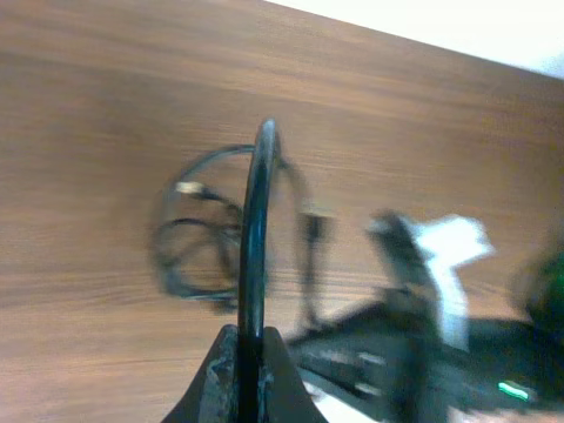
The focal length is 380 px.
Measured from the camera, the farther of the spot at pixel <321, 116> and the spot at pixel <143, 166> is the spot at pixel <321, 116>.
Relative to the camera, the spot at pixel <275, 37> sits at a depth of 54.1 cm.
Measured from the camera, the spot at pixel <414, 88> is 63.7 cm away.
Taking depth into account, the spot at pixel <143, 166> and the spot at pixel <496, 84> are 65.4 cm apart.
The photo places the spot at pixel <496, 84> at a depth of 72.6 cm.
